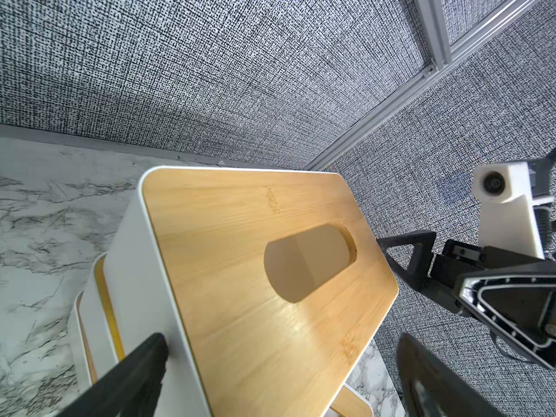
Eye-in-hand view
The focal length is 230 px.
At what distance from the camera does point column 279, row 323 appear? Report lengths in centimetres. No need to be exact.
It's about 11 centimetres away.
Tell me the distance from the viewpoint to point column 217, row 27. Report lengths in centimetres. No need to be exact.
Roughly 34 centimetres.
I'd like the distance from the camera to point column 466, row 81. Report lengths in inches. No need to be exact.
23 inches or so.
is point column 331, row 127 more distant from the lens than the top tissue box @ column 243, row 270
yes
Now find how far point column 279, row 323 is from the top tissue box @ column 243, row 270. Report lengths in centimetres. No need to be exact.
Straight line: 3 centimetres.
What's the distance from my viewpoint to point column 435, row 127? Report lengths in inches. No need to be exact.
It's roughly 24 inches from the lens.
